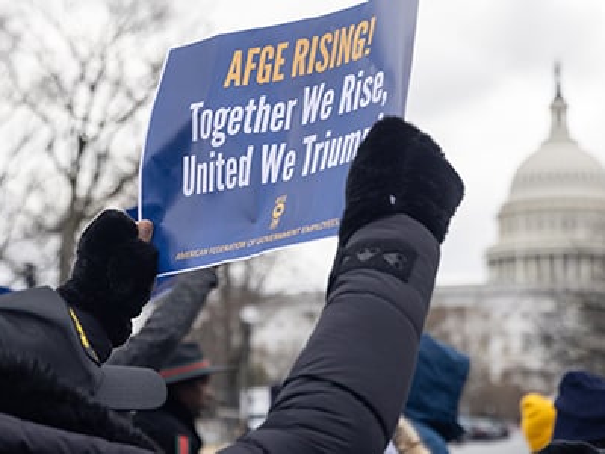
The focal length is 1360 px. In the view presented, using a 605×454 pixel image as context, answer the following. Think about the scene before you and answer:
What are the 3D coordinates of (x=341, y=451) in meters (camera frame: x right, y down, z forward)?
(0.05, 0.28, 1.71)

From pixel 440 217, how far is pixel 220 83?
1.10 metres

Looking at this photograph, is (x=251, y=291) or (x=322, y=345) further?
(x=251, y=291)

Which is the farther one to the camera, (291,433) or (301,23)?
(301,23)

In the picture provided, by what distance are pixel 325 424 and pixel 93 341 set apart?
0.74 meters

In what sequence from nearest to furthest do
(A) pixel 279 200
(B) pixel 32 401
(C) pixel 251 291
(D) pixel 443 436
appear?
(B) pixel 32 401 < (A) pixel 279 200 < (D) pixel 443 436 < (C) pixel 251 291

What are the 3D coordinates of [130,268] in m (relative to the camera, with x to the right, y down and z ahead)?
(-0.30, 0.07, 2.41)

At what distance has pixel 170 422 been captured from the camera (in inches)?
208

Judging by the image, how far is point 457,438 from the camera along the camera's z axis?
16.9ft

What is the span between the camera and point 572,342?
5038 cm

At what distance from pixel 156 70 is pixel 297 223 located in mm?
21599

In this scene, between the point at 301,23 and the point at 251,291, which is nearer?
the point at 301,23

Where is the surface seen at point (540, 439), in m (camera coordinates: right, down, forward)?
(1.05, 0.94, 6.01)

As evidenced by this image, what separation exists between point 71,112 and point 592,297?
28.4m

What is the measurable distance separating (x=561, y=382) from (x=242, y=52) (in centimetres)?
247

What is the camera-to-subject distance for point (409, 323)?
70.7 inches

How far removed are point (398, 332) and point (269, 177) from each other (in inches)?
46.1

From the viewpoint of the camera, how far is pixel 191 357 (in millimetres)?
6192

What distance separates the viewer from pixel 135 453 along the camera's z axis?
1703 millimetres

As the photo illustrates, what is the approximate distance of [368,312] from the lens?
1.78 meters

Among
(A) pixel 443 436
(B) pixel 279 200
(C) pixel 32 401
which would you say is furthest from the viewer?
(A) pixel 443 436

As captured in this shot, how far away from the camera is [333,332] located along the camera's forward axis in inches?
69.8

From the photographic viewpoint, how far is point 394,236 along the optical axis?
186cm
